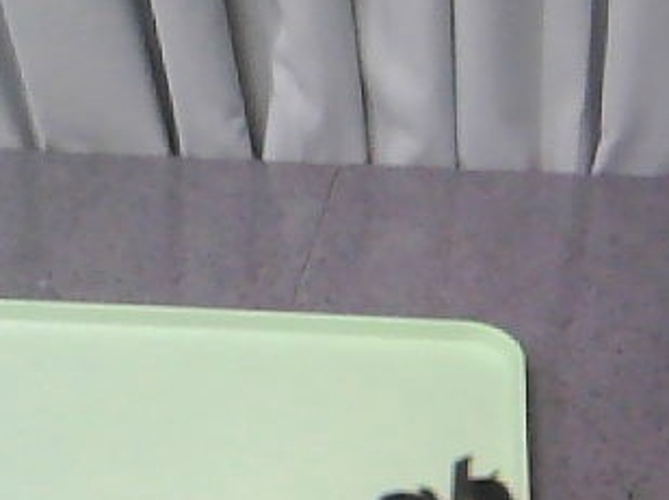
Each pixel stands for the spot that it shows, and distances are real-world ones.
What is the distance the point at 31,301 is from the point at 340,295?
0.577 ft

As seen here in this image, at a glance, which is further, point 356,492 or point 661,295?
point 661,295

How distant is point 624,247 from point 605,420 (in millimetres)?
188

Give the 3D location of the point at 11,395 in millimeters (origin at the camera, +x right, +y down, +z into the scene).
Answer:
(-163, 74, 560)

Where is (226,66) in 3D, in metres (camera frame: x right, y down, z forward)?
(-0.080, -0.137, 0.809)

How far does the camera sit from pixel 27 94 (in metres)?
0.838

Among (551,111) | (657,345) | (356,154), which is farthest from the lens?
(356,154)

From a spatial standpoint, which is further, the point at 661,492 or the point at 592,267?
the point at 592,267

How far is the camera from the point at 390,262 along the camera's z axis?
68.3 centimetres

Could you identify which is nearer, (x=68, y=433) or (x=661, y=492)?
(x=661, y=492)

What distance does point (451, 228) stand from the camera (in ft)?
2.374

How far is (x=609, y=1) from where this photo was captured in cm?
72.6

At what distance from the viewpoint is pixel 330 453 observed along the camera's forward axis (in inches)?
20.33

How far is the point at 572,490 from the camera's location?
493mm

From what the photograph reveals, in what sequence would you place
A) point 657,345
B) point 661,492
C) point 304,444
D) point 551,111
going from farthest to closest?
point 551,111, point 657,345, point 304,444, point 661,492

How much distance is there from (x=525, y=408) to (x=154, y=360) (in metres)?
0.200

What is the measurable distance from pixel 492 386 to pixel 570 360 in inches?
2.10

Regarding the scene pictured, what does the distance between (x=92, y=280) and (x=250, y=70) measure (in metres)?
0.228

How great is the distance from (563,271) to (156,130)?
0.342 metres

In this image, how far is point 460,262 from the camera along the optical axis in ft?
2.236

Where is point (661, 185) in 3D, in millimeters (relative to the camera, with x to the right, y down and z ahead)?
(241, -48, 773)

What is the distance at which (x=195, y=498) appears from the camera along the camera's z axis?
489 millimetres

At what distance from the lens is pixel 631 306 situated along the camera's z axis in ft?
2.065
